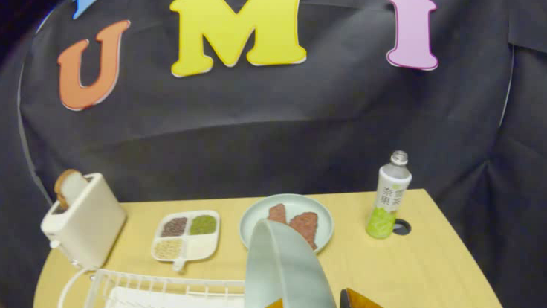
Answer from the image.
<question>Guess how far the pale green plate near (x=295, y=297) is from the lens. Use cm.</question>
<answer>8.5 centimeters</answer>
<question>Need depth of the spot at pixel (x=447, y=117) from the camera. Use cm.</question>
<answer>62.3 centimeters</answer>
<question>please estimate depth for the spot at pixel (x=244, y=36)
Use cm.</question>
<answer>56.8 centimeters</answer>
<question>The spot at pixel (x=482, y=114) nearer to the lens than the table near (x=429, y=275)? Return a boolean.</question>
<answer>False</answer>
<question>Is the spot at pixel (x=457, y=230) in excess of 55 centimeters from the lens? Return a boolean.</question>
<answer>True</answer>
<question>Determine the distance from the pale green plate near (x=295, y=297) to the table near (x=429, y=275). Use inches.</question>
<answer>17.3 inches</answer>
